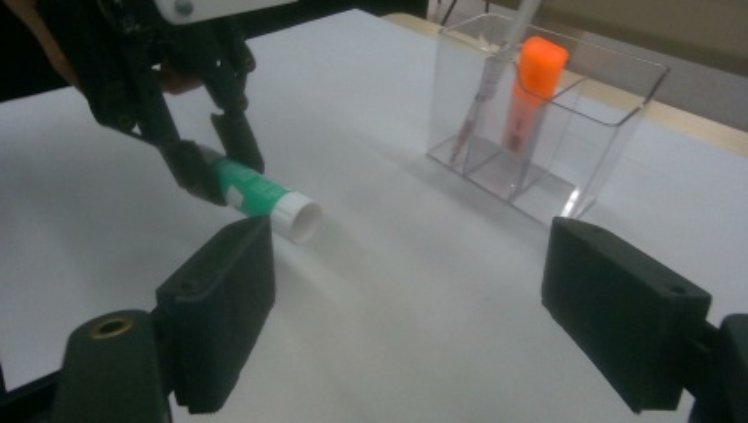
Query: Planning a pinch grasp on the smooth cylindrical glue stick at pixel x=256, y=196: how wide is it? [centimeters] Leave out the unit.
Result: 2.2
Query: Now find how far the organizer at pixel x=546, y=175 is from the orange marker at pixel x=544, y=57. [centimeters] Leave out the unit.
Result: 7.4
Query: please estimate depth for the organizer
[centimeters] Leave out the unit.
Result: 24.6
